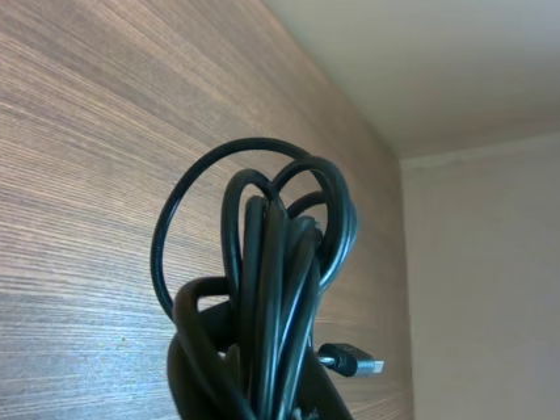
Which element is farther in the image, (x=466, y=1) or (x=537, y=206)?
(x=537, y=206)

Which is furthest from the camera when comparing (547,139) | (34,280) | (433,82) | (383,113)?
(547,139)

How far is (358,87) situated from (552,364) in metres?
0.61

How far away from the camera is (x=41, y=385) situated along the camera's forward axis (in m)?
0.24

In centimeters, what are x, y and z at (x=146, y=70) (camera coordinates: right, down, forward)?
(-11.0, -11.4, 34.7)

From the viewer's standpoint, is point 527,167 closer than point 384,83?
No

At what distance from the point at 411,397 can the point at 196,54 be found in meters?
0.78

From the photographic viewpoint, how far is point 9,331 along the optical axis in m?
0.23

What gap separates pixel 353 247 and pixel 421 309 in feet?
1.07

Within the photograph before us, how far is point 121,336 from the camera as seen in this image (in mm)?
294

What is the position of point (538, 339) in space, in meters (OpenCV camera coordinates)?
(0.483, 0.242, 0.793)

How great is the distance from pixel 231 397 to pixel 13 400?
0.23 m

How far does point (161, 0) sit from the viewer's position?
37.3 cm

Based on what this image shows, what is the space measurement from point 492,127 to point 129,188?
2.563 feet

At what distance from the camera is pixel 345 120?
0.73m

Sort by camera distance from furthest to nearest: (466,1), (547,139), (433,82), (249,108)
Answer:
1. (547,139)
2. (433,82)
3. (466,1)
4. (249,108)

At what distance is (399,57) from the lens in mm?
653

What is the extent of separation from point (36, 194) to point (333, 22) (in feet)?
1.53

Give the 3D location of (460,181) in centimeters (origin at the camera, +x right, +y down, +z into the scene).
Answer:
(39.4, -6.1, 93.1)

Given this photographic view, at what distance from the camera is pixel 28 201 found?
9.89 inches

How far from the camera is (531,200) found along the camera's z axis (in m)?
0.85

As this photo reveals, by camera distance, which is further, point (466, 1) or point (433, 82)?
point (433, 82)

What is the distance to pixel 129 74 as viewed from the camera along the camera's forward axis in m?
0.33
